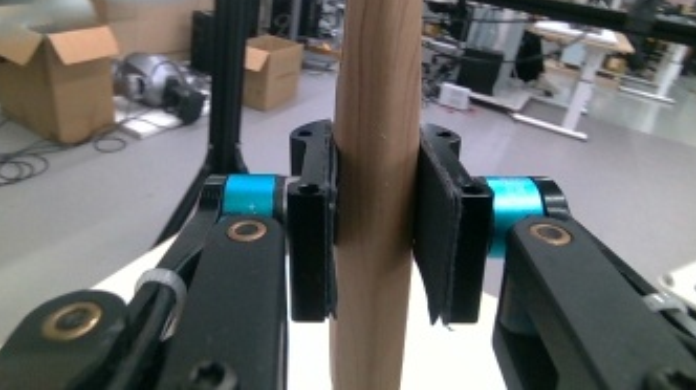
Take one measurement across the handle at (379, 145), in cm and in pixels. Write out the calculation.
True size ~ 1.6 cm
Edge pixels: (338, 145), (417, 146)
Size in the image = sqrt((417 - 338)**2 + (146 - 145)**2) = 79 px
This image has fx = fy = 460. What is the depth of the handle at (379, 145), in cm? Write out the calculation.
Distance from the camera = focal length * true size / size in the image = 460 * 1.6 / 79 = 9.3 cm
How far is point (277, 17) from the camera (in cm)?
370.3
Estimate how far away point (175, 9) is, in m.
2.99
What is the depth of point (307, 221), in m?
0.08
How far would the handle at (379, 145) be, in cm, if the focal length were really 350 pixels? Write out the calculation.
Distance from the camera = focal length * true size / size in the image = 350 * 1.6 / 79 = 7.1 cm
